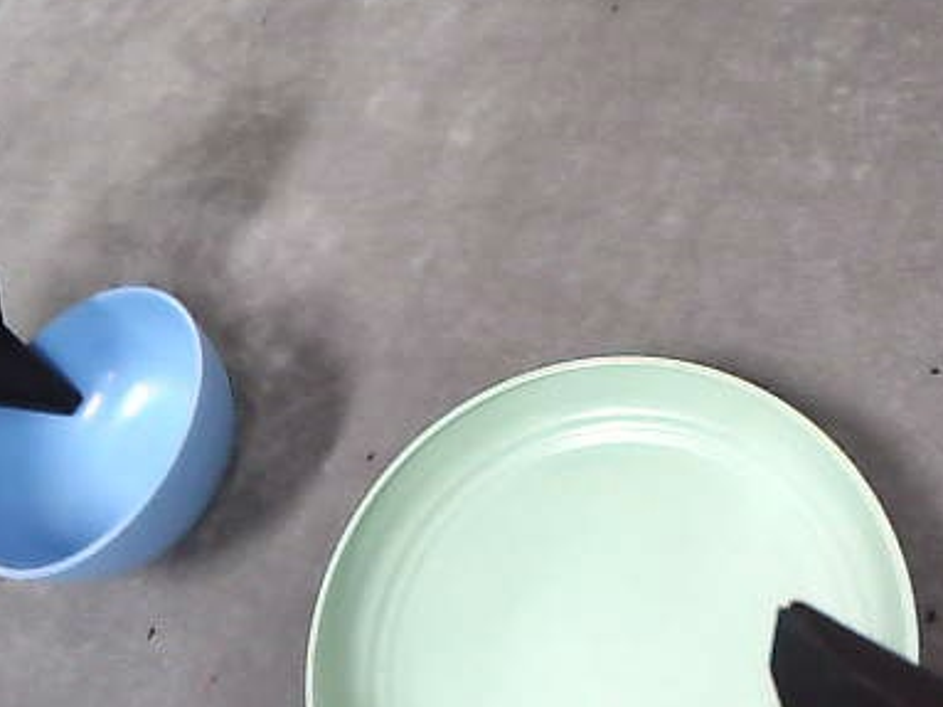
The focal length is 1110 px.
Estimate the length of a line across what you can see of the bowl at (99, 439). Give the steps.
Actual size ≈ 12.8 cm
Opposite edges: (8, 578), (194, 320)
Apparent size = √((194 − 8)² + (578 − 320)²) = 318 px
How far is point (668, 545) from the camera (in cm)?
37.5
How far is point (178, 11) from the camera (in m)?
0.716
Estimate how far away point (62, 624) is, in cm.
49.9
